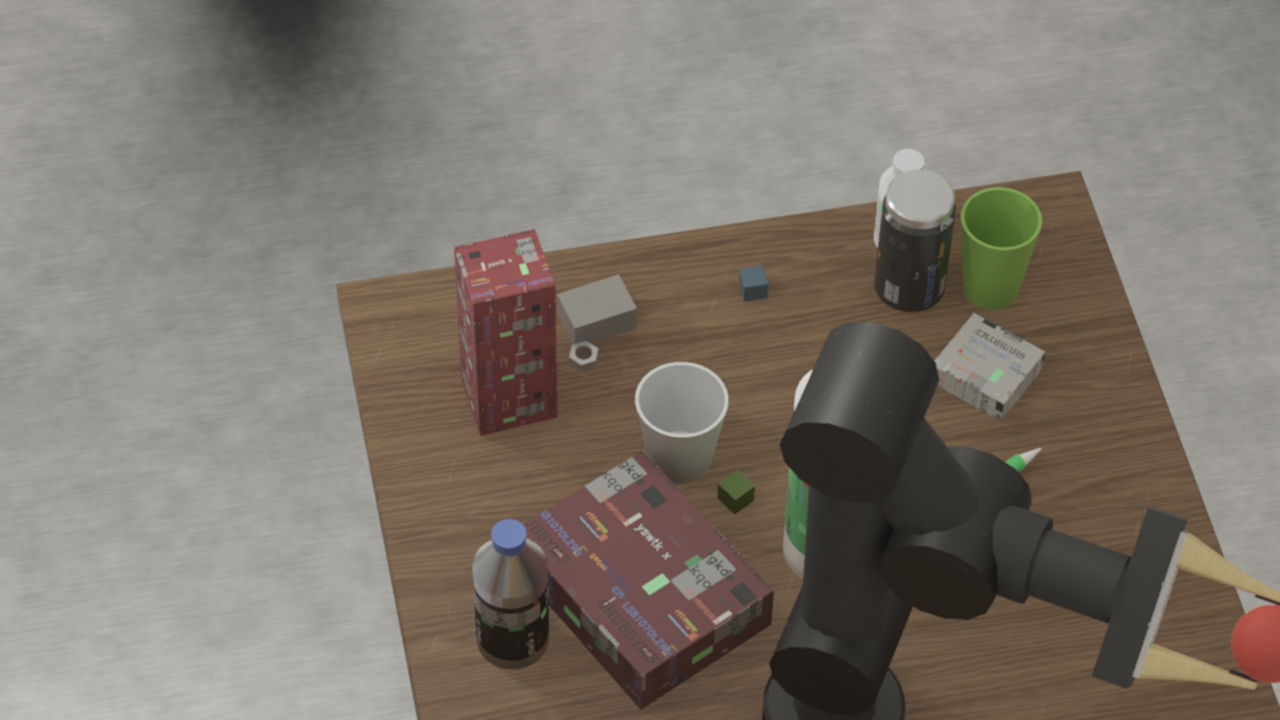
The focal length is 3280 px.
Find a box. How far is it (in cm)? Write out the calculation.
Pixel: (507, 331)
Edge pixels: (459, 335), (555, 329)
Span in pixels = sqrt((555 - 459)**2 + (335 - 329)**2) = 96 px
Actual span ~ 9.2 cm
Depth = focal length * actual span / span in pixels = 3280 * 9.2 / 96 = 314.3 cm
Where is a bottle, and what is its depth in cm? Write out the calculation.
Pixel: (511, 598)
Edge pixels: (474, 596), (547, 592)
Span in pixels = sqrt((547 - 474)**2 + (596 - 592)**2) = 73 px
Actual span ~ 6.4 cm
Depth = focal length * actual span / span in pixels = 3280 * 6.4 / 73 = 287.6 cm
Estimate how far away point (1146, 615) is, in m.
2.612
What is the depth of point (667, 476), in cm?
309.1
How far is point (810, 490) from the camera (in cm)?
263.8
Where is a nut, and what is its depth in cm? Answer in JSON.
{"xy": [581, 350], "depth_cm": 318.3}
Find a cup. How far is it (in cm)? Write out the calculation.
Pixel: (997, 245)
Edge pixels: (1001, 188), (1001, 308)
Span in pixels = 308 - 188 = 120 px
Actual span ~ 12.0 cm
Depth = focal length * actual span / span in pixels = 3280 * 12.0 / 120 = 328.0 cm
